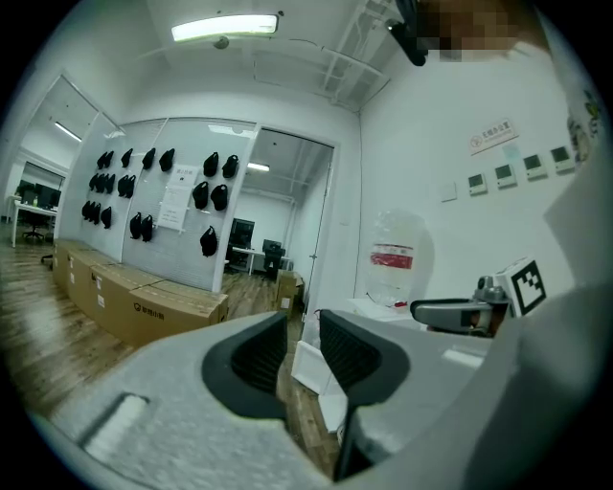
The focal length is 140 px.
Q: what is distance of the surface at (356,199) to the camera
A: ~1.420 meters.
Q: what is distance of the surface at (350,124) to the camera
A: ~1.572 meters.
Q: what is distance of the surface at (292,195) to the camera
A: ~4.485 meters.
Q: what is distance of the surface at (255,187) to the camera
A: ~4.442 meters.
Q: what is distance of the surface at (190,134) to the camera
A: ~1.141 meters.
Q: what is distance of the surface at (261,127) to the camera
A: ~1.362 meters.
